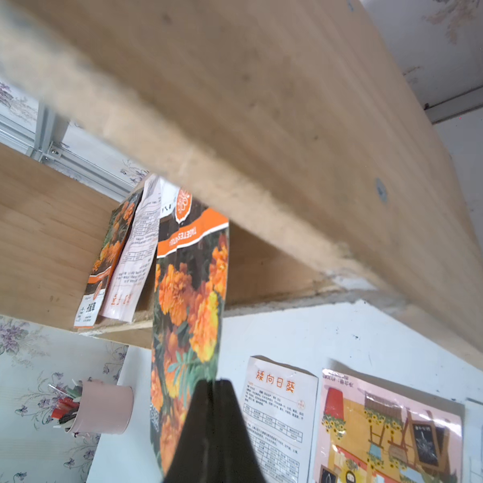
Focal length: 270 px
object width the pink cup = 4.4 inches
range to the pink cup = 22.4 inches
